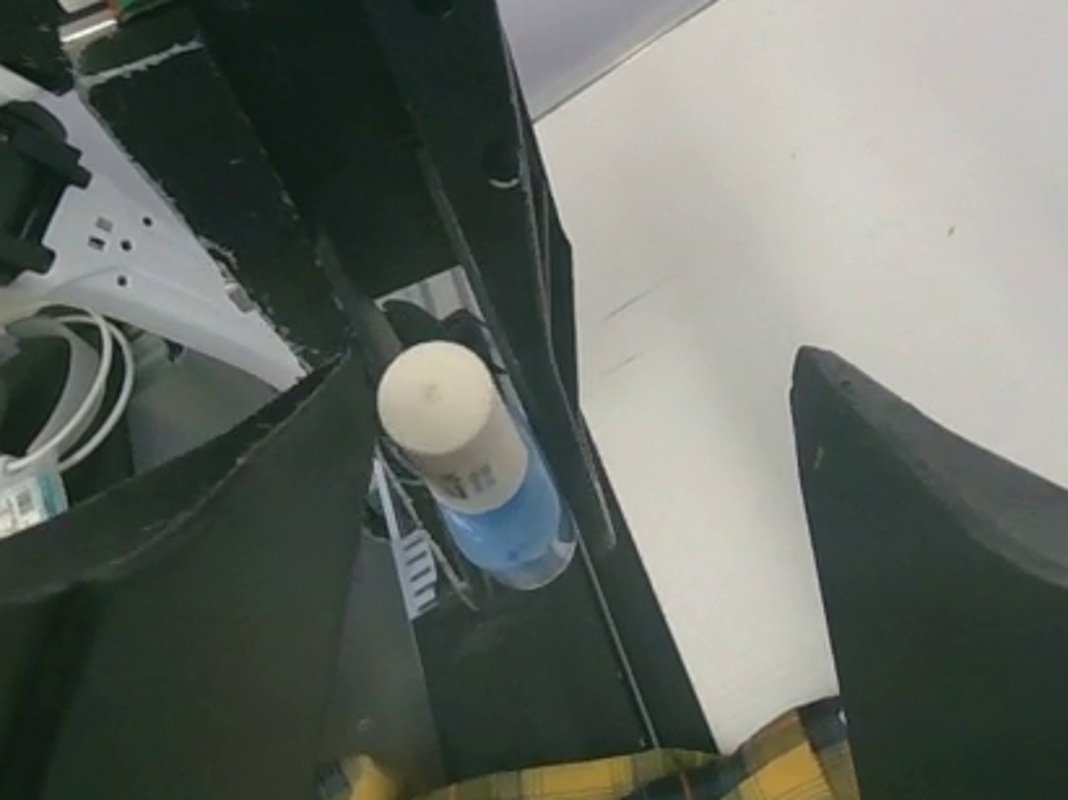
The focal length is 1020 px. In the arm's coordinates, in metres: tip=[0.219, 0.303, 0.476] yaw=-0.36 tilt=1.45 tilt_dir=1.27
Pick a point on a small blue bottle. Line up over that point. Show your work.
Small blue bottle: at (443, 409)
Going straight down, the gripper lands at: (989, 728)
Offset right in the image ≈ -0.009 m
Offset up in the image ≈ -0.012 m (measured parallel to the ground, though from here the point appears above the landing spot)
Image right, in the arm's axes = (cos(yaw), sin(yaw)) = (cos(-0.36), sin(-0.36)) = (0.936, -0.352)
Image up, in the arm's axes = (-sin(yaw), cos(yaw)) = (0.352, 0.936)
Move = offset right * image right + offset up * image up = -0.009 * (0.936, -0.352) + (-0.012) * (0.352, 0.936) = (-0.013, -0.008) m
Goal = tip + move = (0.219, 0.303) + (-0.013, -0.008) = (0.206, 0.295) m
Length of the move = sqrt((-0.013)^2 + (-0.008)^2) = 0.015 m
Lined up to begin with (within 0.02 m)? 0.015 < 0.02, so yes
